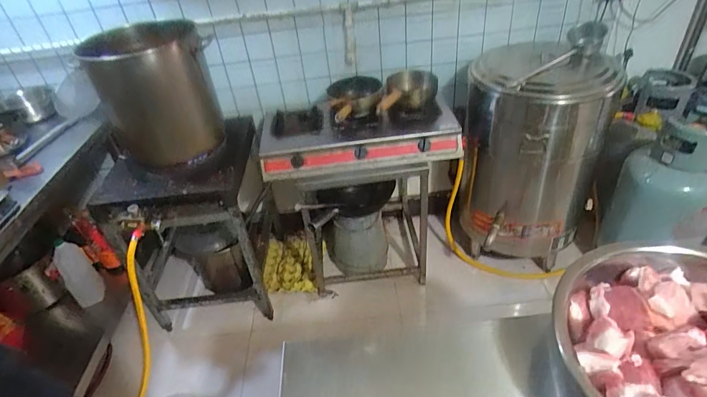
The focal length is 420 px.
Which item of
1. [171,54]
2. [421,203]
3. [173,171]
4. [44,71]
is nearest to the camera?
[171,54]

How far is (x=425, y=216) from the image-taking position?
2.051m

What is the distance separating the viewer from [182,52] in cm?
124.7

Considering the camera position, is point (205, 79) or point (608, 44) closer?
point (205, 79)

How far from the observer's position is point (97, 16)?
4.672 ft

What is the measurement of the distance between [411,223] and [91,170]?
1.442 metres

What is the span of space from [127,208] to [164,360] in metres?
0.714

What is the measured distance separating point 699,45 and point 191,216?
2018 millimetres

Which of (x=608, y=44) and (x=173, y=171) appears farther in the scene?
(x=608, y=44)

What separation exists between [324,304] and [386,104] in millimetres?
874

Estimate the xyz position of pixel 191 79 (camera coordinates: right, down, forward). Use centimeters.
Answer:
(-50.4, -37.0, 130.1)

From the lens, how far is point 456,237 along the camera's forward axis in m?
1.899

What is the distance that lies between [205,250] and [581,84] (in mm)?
1487

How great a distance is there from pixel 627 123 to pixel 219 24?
1578 millimetres

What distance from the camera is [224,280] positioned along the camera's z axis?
179.8 cm

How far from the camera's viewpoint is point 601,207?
1.880 metres

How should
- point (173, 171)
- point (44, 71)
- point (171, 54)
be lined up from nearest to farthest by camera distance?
point (171, 54), point (173, 171), point (44, 71)

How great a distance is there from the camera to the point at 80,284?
1650 millimetres

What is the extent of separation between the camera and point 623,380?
491mm

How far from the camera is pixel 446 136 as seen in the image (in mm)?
1391

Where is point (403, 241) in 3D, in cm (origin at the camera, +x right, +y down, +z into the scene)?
(24.1, 21.0, 201.9)

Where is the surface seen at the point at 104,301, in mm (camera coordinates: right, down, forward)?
(-1006, 415, 1684)
